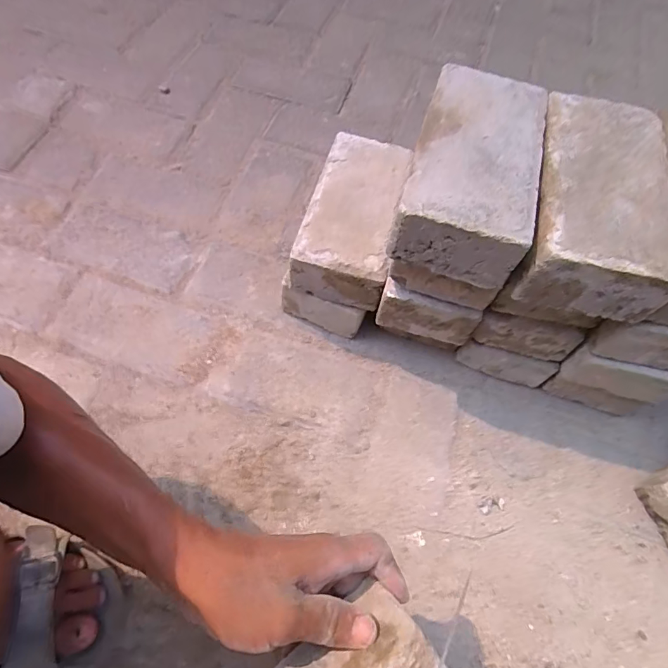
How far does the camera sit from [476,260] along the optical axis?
0.343 metres

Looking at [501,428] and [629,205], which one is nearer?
[629,205]

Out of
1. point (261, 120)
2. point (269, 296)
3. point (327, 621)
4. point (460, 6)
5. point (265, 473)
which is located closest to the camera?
point (327, 621)

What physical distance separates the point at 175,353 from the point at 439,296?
0.325m

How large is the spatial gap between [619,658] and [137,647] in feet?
1.545

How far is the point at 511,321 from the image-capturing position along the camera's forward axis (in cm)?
44.0

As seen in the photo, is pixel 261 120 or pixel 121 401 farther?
pixel 261 120

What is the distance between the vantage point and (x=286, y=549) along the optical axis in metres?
0.248

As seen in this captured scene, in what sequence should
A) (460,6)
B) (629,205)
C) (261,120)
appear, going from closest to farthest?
(629,205)
(261,120)
(460,6)

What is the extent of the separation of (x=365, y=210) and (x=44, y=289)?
42.5 centimetres

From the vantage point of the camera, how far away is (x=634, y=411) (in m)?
0.523

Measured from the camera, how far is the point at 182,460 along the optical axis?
1.614ft

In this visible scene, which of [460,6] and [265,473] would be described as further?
[460,6]

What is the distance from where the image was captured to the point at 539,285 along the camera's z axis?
0.344 m

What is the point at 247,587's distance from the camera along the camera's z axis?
9.05 inches

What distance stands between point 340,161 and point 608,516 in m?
0.506

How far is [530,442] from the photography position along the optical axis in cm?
50.7

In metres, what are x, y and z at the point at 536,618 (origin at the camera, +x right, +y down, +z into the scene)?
(0.208, 0.292, 0.438)

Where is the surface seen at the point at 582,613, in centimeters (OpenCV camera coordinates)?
(25.7, 29.0, 44.2)

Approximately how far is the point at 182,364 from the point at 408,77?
63.7 centimetres

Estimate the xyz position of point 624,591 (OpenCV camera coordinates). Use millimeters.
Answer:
(308, 273, 452)

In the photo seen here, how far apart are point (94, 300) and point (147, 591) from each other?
0.348 metres

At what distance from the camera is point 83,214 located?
607mm
